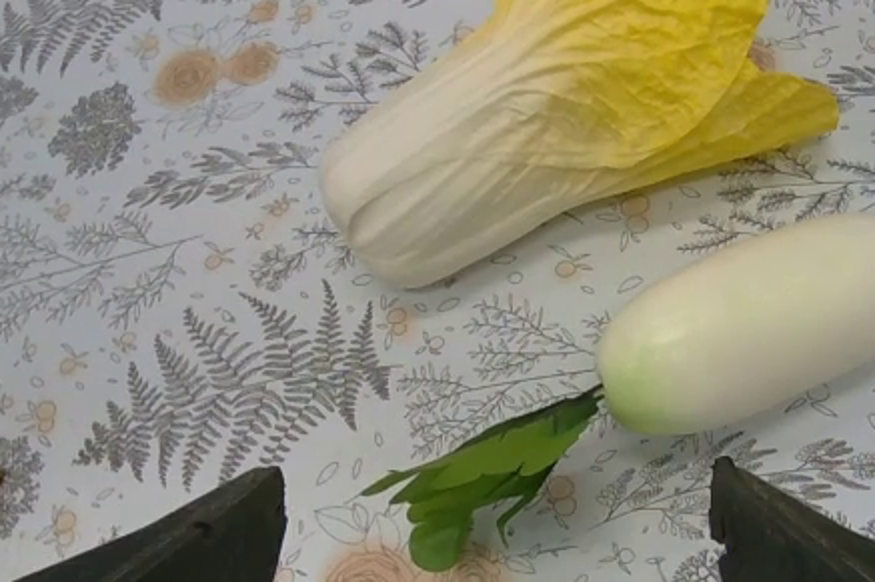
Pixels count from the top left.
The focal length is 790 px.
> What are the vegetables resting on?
The vegetables are resting on a pale surface printed with ferns, flowers and other plants.
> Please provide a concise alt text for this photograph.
A napa cabbage and a white radish with green leaves rest on a botanical-patterned surface before a robotic gripper.
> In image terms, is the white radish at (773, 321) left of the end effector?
no
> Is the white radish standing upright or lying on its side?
The white radish is lying on its side.
